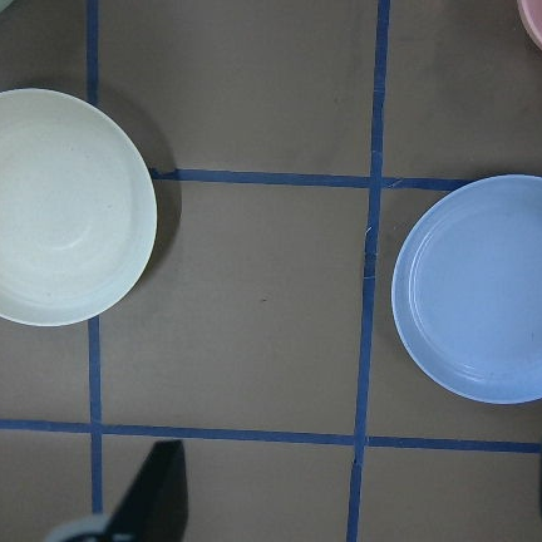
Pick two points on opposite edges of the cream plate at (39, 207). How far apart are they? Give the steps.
Physical size ~ 20.0 cm
Edges: (39, 89), (39, 325)
Size in the image = 325 - 89 = 236 px
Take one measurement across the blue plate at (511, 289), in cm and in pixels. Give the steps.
Physical size ~ 20.4 cm
Edges: (510, 175), (510, 404)
Size in the image = 404 - 175 = 229 px
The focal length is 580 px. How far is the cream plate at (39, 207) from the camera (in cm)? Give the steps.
Distance = focal length * physical size / size in the image = 580 * 20.0 / 236 = 49.2 cm
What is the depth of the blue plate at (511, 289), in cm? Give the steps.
Distance = focal length * physical size / size in the image = 580 * 20.4 / 229 = 51.7 cm
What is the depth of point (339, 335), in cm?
53.2
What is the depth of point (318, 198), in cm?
51.3
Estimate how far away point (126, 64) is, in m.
0.498
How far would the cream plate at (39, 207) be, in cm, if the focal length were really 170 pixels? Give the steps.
Distance = focal length * physical size / size in the image = 170 * 20.0 / 236 = 14.4 cm
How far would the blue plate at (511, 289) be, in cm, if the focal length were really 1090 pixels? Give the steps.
Distance = focal length * physical size / size in the image = 1090 * 20.4 / 229 = 97.1 cm
